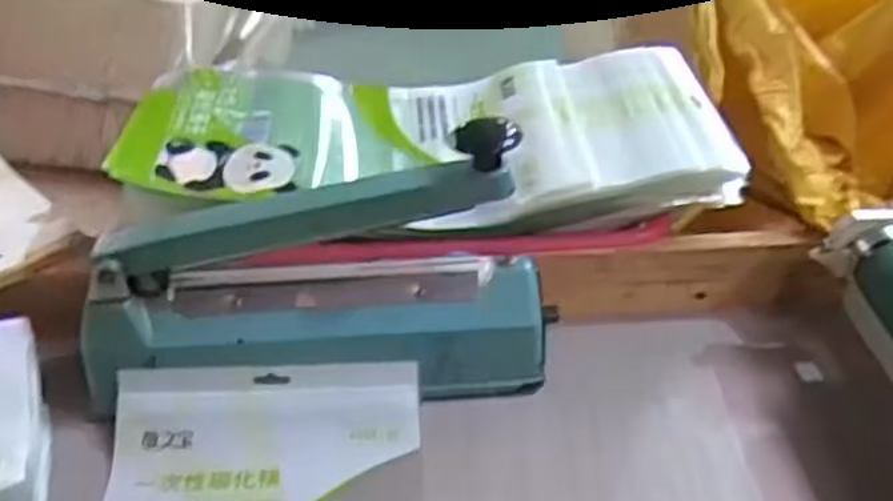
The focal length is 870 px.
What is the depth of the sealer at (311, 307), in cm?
56.1
